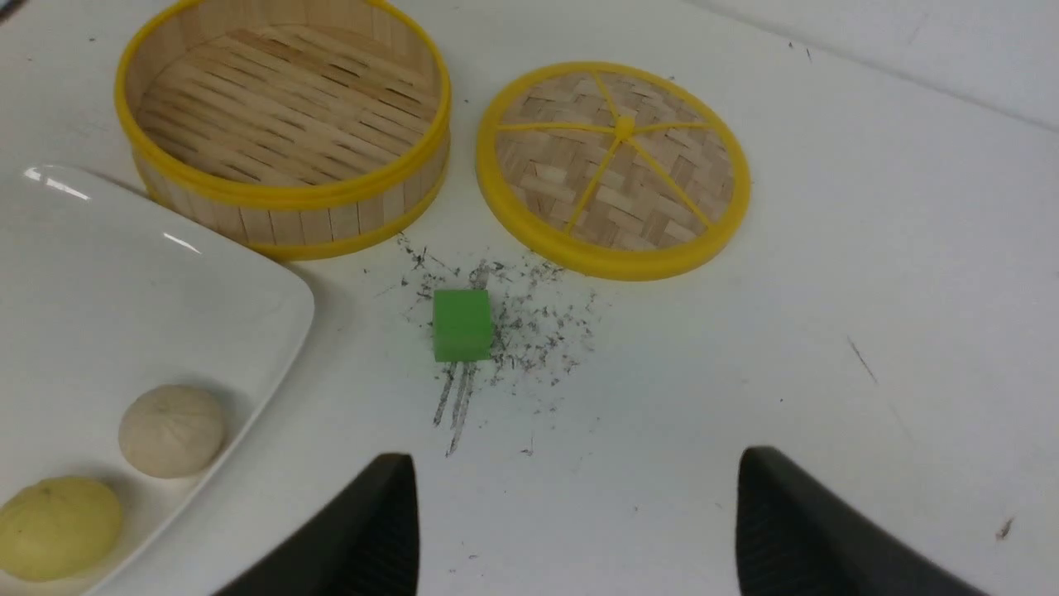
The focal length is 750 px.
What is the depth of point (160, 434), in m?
0.393
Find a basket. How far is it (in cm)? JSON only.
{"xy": [285, 93], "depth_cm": 55.9}
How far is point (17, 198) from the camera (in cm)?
50.0
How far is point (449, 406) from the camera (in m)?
0.471
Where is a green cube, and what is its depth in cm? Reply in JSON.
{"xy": [461, 315], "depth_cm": 46.9}
